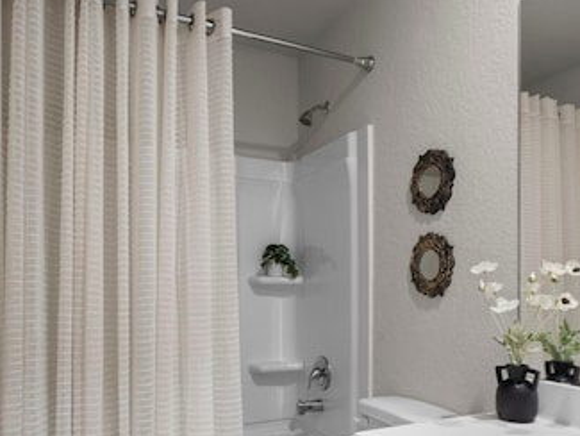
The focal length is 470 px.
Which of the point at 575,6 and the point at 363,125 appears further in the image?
the point at 363,125

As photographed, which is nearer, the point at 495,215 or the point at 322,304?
the point at 495,215

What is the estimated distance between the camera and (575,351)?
45.8 inches

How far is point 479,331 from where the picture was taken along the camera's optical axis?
4.81ft

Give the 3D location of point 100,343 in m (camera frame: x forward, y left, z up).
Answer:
(1.46, 0.59, -0.40)

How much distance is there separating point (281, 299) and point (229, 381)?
1.11 metres

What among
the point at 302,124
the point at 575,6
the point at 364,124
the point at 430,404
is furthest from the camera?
the point at 302,124

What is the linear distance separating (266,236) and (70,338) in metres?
1.43

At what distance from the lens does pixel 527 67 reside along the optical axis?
1.41 m

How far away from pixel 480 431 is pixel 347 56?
5.56ft

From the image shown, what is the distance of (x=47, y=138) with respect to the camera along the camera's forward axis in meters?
1.58

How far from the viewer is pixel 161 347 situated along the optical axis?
5.03 feet

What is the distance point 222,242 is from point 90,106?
595 mm

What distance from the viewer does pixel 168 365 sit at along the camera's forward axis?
60.1 inches

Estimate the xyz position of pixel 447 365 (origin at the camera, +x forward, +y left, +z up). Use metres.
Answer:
(1.57, -0.55, -0.52)

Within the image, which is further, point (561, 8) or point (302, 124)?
point (302, 124)

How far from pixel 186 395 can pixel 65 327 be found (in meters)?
0.44

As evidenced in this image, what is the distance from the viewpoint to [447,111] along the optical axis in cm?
171

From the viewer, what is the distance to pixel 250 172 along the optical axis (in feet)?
8.99

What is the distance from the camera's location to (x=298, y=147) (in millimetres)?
2871

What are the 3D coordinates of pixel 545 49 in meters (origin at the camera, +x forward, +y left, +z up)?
(1.36, -0.72, 0.46)

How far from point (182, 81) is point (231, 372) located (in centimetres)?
107

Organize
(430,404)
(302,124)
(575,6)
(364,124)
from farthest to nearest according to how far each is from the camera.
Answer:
(302,124) → (364,124) → (430,404) → (575,6)
